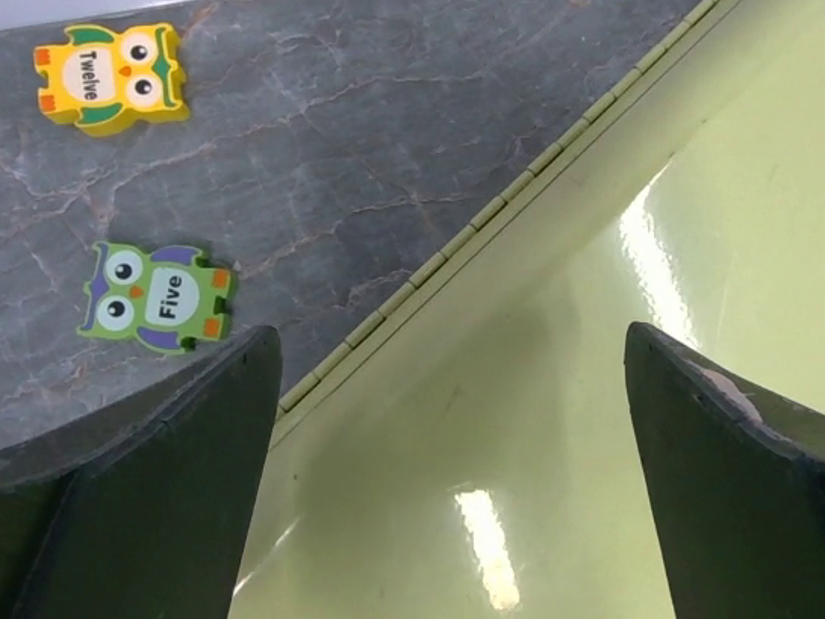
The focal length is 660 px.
The yellow owl block lies at roughly 336 millimeters from the camera.
The physical width of the yellow owl block comes out to 67 millimeters.
